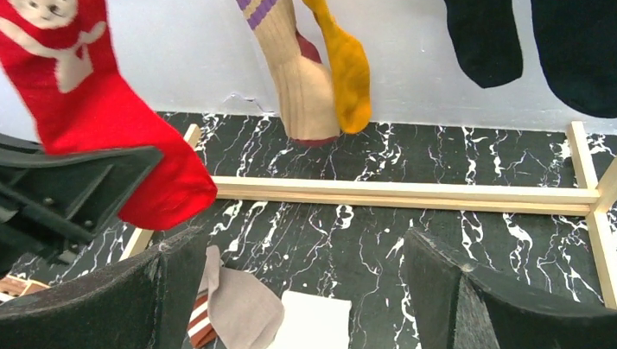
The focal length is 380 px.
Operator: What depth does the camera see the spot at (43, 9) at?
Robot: About 22.8 centimeters from the camera.
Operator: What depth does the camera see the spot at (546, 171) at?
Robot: About 48.4 centimeters from the camera.
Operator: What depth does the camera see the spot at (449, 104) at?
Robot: About 54.8 centimeters from the camera.
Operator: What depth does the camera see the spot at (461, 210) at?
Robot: About 47.6 centimeters from the camera.
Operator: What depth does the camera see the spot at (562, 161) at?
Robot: About 48.7 centimeters from the camera.
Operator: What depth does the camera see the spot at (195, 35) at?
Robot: About 59.6 centimeters from the camera.
